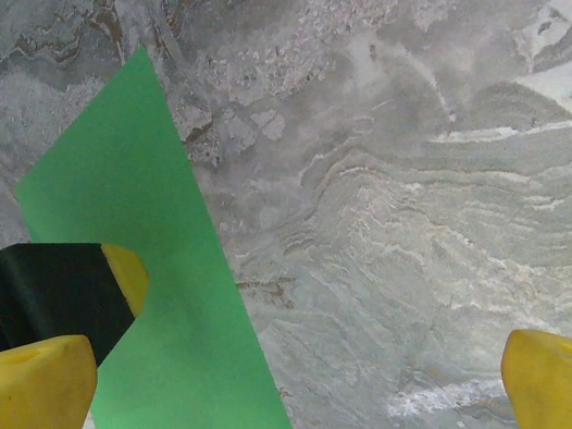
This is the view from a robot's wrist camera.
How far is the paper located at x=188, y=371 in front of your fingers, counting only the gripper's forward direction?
9.7 centimeters.
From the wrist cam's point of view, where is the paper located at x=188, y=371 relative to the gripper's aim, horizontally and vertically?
Left by 5.8 centimeters; down by 11.3 centimeters.
